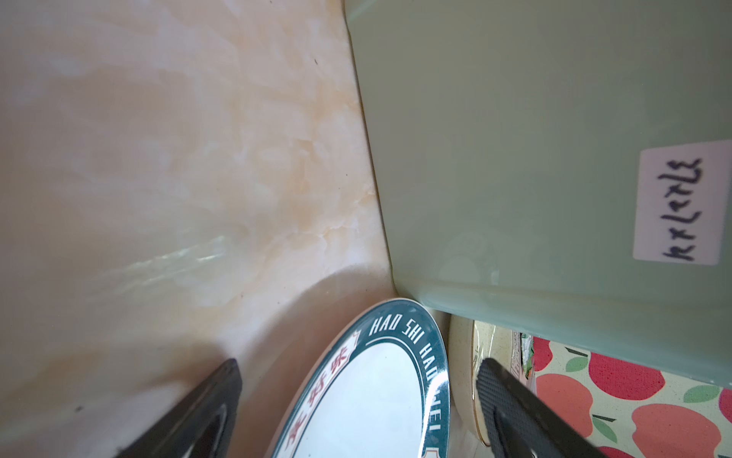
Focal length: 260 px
(1) Tell me the distance between the camera and the point at <348, 347>.
Solution: The point at <348, 347> sits about 128 millimeters away.
(2) Give the depth of the point at <607, 363> relative to the camera.
Solution: It's about 631 millimeters away.
(3) In this picture, how far from the camera is the point at <631, 66>?
Solution: Close to 83 millimeters.
(4) What depth would a depth sensor at the camera report for the point at <306, 176>?
Solution: The camera is 129 millimeters from the point at <306, 176>.
